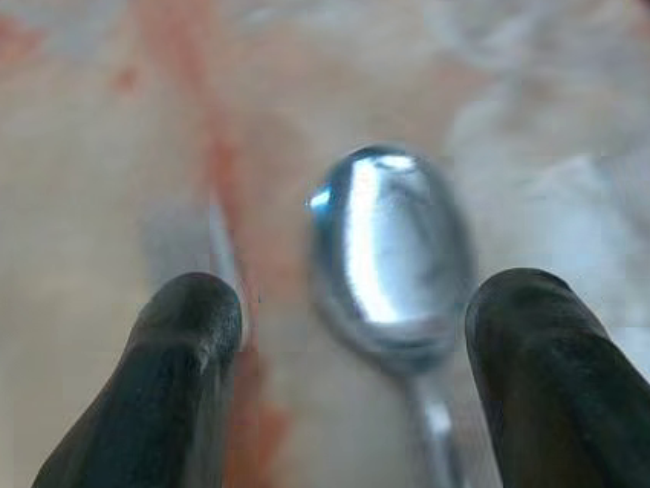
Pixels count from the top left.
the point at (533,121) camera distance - 7 inches
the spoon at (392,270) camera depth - 6 inches
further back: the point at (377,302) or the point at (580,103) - The point at (580,103)
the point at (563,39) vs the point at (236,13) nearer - The point at (563,39)
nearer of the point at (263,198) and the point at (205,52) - The point at (263,198)
